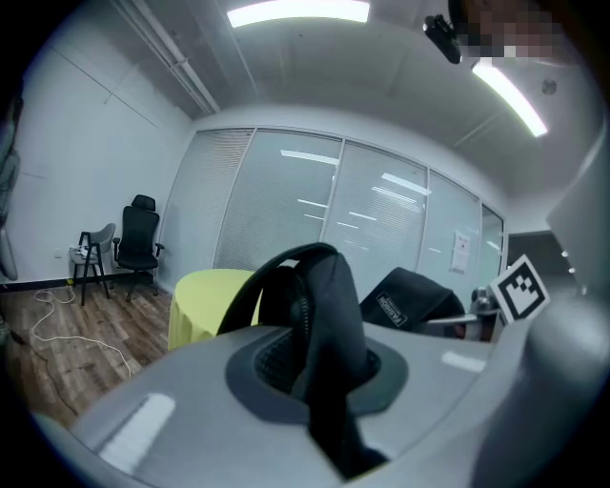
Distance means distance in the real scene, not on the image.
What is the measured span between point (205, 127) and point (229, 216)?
1679 millimetres

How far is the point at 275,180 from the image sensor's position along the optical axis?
149.6cm

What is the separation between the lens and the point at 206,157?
156.9 centimetres

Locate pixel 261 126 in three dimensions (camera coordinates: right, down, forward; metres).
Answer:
(-0.591, -1.541, 1.532)

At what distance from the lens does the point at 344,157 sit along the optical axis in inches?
58.13

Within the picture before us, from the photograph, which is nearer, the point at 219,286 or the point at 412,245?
the point at 219,286

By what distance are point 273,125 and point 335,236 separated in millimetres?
1640

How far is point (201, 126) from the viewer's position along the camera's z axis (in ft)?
5.26

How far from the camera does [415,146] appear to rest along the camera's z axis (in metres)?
1.44

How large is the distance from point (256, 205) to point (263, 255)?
554 millimetres

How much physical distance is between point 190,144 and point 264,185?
1626 millimetres

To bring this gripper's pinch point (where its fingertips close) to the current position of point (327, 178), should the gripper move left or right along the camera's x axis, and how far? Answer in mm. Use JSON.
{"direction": "right", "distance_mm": 215}

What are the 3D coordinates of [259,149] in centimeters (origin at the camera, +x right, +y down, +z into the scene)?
(-57.5, -115.9, 153.0)

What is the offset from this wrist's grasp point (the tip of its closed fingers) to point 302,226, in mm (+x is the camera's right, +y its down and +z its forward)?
(-50, -230, 1344)

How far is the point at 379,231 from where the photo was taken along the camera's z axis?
1.42 m

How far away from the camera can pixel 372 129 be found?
58.03 inches

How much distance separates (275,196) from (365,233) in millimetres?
1025

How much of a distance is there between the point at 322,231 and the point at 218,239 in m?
1.17

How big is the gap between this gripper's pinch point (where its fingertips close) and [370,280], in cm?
148.2

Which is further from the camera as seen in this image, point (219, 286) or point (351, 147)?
point (351, 147)

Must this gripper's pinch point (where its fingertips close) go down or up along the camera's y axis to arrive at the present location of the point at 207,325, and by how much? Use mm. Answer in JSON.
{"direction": "down", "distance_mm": 255}

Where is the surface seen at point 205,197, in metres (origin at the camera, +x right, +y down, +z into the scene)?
(-1.263, -0.573, 1.533)

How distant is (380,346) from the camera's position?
0.07 meters

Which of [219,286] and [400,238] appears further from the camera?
[400,238]

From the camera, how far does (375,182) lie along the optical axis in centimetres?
144.9
